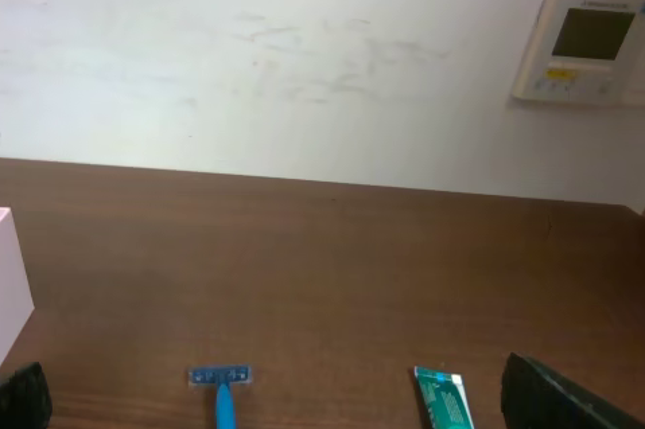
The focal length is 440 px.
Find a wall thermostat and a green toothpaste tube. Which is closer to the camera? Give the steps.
Wall thermostat: pixel (590, 34), depth ~ 52.9 cm
Green toothpaste tube: pixel (443, 393), depth ~ 29.9 cm
Comparison: 29.9 < 52.9
Closer to the camera: green toothpaste tube
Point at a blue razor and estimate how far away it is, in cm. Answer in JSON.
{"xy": [222, 375], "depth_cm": 30.3}
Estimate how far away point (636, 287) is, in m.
0.456
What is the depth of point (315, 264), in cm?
44.7
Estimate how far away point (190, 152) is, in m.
0.620
